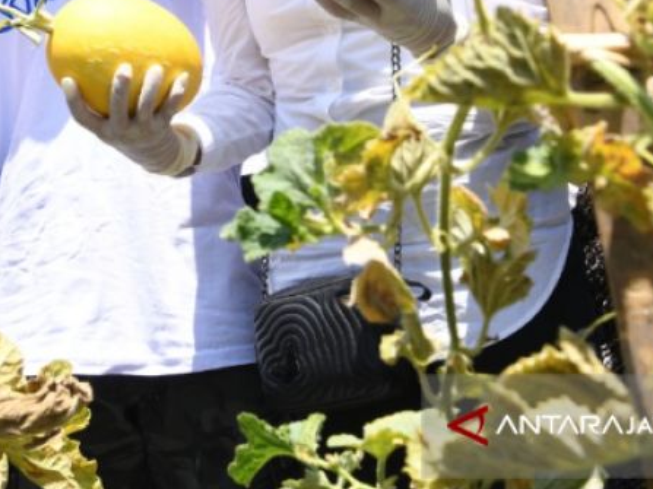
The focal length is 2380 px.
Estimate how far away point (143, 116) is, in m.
2.72
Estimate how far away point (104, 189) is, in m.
3.17
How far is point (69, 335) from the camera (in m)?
3.08
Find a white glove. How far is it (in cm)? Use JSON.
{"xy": [389, 2], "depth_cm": 254.4}
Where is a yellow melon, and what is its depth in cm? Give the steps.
Pixel: (119, 43)
Edge pixels: (50, 37), (200, 57)
Size in pixels = sqrt((200 - 50)**2 + (57 - 37)**2) = 151 px
Actual size ~ 17.4 cm
Distance = focal length * actual size / size in pixels = 2380 * 17.4 / 151 = 274.3 cm
